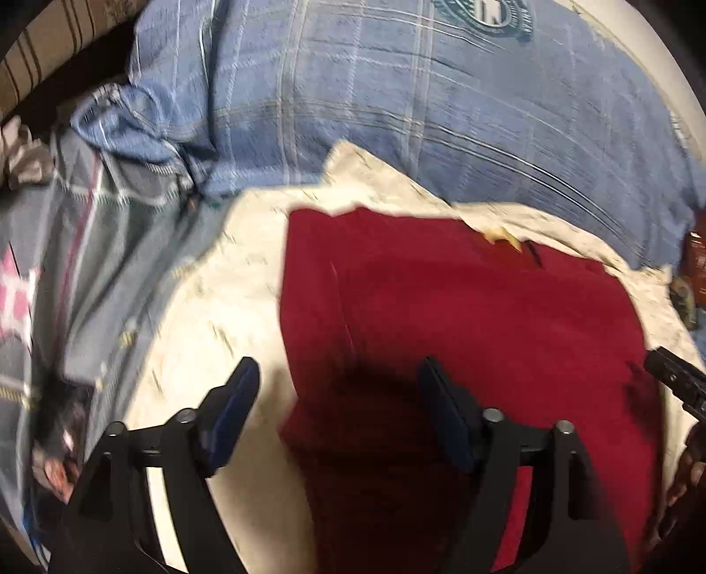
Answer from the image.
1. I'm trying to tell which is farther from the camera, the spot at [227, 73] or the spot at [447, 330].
The spot at [227, 73].
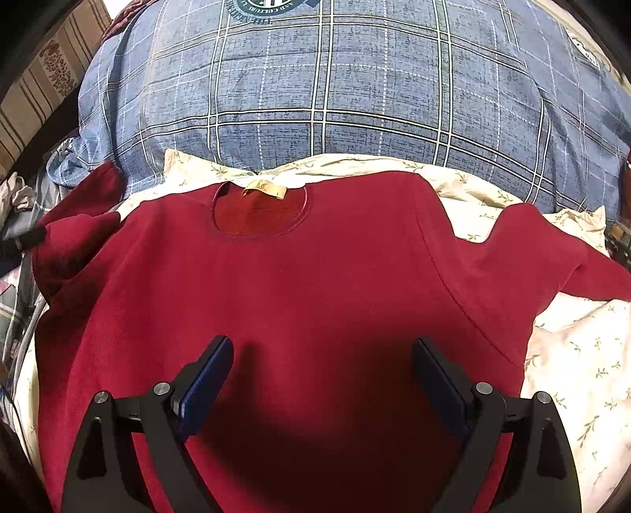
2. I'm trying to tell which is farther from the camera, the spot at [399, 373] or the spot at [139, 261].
The spot at [139, 261].
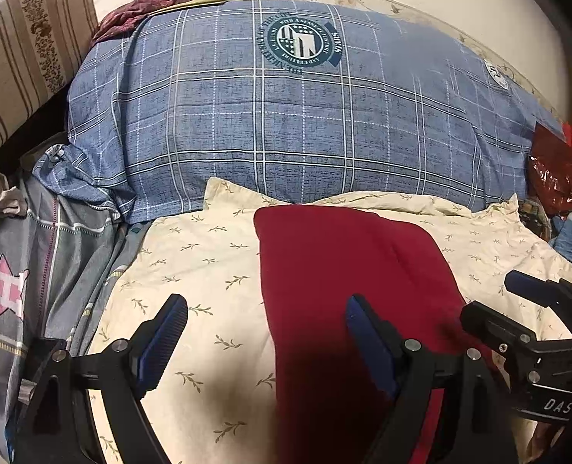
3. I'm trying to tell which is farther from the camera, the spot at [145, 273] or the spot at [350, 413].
The spot at [145, 273].
